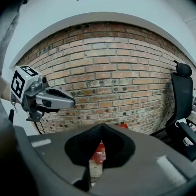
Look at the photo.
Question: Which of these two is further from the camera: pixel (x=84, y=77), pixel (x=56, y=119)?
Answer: pixel (x=56, y=119)

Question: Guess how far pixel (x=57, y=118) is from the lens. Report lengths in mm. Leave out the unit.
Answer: 563

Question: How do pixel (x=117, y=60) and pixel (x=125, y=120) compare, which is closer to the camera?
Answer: pixel (x=117, y=60)

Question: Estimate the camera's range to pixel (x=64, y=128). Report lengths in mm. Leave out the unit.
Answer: 601

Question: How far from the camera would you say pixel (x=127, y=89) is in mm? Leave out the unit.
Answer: 445

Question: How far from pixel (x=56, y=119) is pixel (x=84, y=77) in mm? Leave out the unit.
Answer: 562

